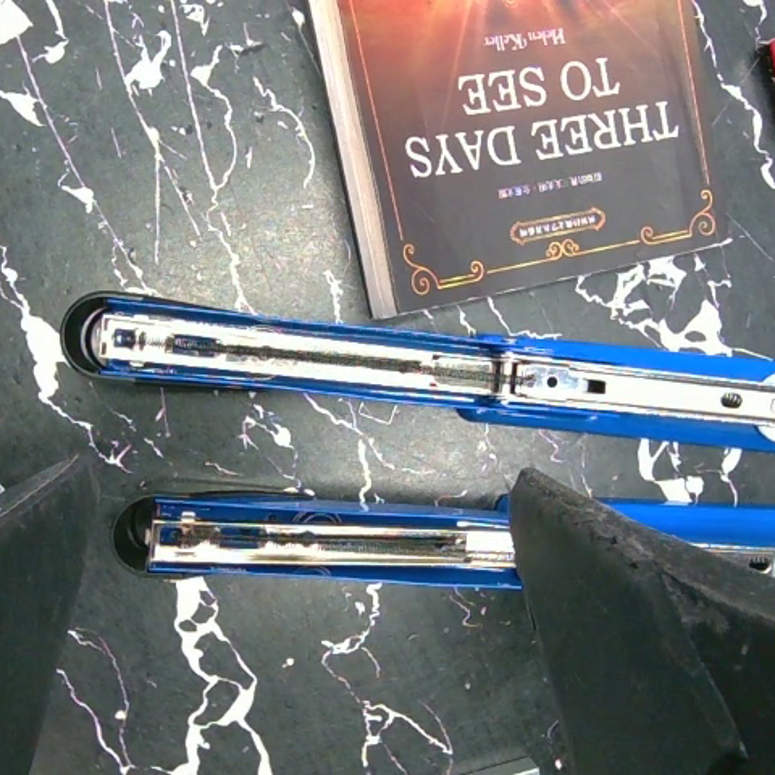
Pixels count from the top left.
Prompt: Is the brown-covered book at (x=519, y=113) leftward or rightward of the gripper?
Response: right

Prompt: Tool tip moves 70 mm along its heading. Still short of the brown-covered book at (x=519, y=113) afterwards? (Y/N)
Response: Y

